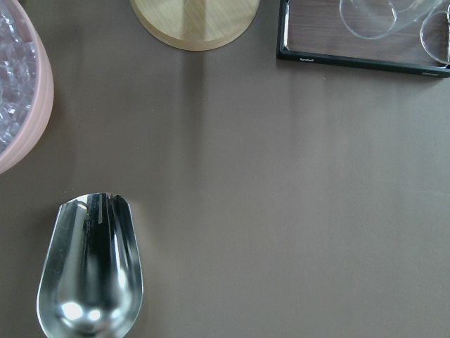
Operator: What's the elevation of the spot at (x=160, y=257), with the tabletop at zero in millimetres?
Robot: 0
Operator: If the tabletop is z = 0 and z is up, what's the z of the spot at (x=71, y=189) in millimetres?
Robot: 0
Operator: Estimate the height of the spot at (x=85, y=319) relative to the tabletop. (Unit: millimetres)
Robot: 29
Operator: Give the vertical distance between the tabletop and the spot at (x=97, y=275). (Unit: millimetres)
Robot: 26
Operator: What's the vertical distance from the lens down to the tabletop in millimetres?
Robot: 352
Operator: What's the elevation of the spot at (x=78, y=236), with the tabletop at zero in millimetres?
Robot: 23
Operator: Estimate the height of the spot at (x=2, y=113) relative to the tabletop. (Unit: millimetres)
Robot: 57
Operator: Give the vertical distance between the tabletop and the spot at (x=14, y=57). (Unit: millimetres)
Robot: 46
